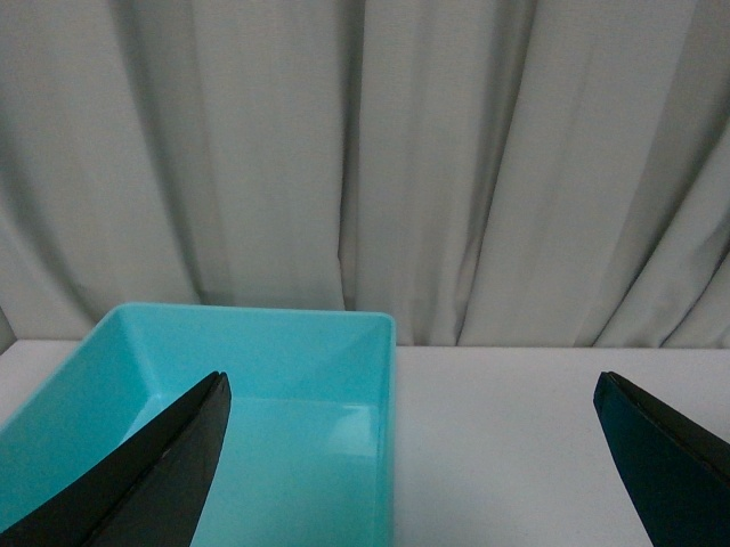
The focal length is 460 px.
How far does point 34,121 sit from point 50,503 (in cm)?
41.5

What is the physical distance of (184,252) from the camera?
43.8 centimetres

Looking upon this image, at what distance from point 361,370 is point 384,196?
0.510ft

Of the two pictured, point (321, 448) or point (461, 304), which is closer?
point (321, 448)

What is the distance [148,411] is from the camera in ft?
1.380

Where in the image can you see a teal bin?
(257, 331)

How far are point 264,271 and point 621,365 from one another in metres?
0.391

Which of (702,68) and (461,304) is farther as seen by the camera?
(461,304)

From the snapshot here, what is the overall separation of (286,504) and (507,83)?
0.367 meters

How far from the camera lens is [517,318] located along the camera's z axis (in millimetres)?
481

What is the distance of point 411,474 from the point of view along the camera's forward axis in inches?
14.85

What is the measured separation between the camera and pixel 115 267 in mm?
440

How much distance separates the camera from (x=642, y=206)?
41.1cm

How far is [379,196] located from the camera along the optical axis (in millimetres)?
391

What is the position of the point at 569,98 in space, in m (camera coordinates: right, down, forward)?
(0.152, -0.134, 0.334)

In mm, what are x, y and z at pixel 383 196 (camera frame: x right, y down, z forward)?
(16, -72, 391)

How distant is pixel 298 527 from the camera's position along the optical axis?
332 mm
